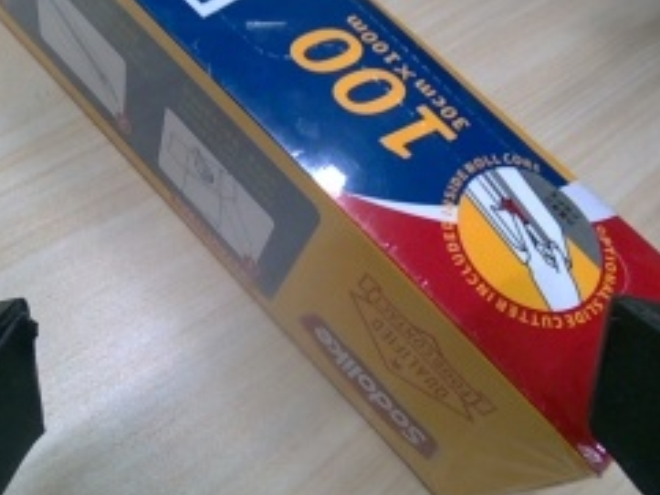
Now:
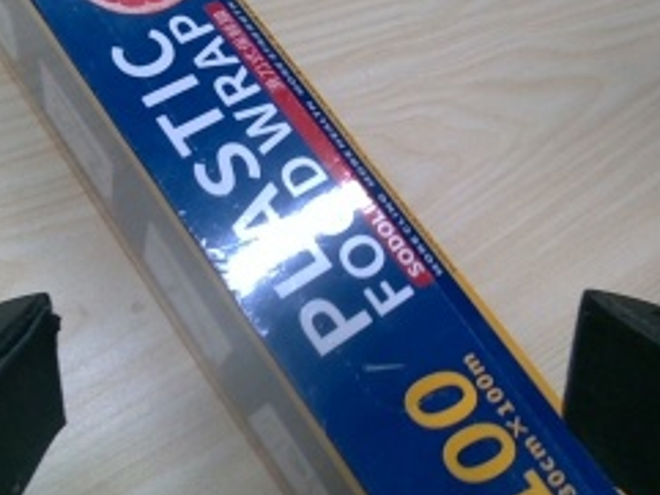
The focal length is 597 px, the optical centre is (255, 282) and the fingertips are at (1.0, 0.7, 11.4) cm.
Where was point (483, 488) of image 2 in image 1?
[375, 118]
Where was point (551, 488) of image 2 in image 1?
[445, 119]
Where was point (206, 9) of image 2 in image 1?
out of view
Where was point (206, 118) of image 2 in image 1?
out of view
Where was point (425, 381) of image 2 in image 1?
[310, 35]
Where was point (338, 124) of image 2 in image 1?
out of view
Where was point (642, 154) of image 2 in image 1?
out of view
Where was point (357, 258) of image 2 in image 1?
out of view
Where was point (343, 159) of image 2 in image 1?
out of view
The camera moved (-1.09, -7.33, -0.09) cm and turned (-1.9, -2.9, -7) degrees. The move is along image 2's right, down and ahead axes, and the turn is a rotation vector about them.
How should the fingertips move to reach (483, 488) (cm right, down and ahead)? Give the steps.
In image 1: (375, 118)
Lens distortion: small
Corrected for the turn = (375, 118) rotated by (1.9, 2.9, 7) degrees = (429, 112)
Shift in y = 112 − 488 = -376 px
Pixels from centre = 112 − 282 = -170 px
Depth = (focal length × move down − pixels from centre × move ahead) / shift = (597 × (-7.33) − (-170) × (-0.09)) / (-376) = (-4376.01 − 15.3) / (-376) = -4391.31 / (-376) = 11.7 cm
Right of the camera = (x − centre x) × depth / focal length = (483 − 255) × 11.7 / 597 = 4.5 cm
Down from the camera = (y − centre y) × depth / focal length = (488 − 282) × 11.7 / 597 = 4.0 cm
From the fingertips = (right, down, depth) − fingertips = (4.5, 4.0, 11.7) − (1.0, 0.7, 11.4) = (3.5, 3.3, 0.3) cm
Between the fingers? no
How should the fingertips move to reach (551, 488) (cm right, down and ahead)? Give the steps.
In image 1: (445, 119)
Lens distortion: small
Corrected for the turn = (445, 119) rotated by (1.9, 2.9, 7) degrees = (501, 121)
Shift in y = 121 − 488 = -367 px
Pixels from centre = 121 − 282 = -161 px
Depth = (focal length × move down − pixels from centre × move ahead) / shift = (597 × (-7.33) − (-161) × (-0.09)) / (-367) = (-4376.01 − 14.49) / (-367) = -4390.5 / (-367) = 12.0 cm
Right of the camera = (x − centre x) × depth / focal length = (551 − 255) × 12.0 / 597 = 5.9 cm
Down from the camera = (y − centre y) × depth / focal length = (488 − 282) × 12.0 / 597 = 4.1 cm
From the fingertips = (right, down, depth) − fingertips = (5.9, 4.1, 12.0) − (1.0, 0.7, 11.4) = (4.9, 3.4, 0.6) cm
Between the fingers? no
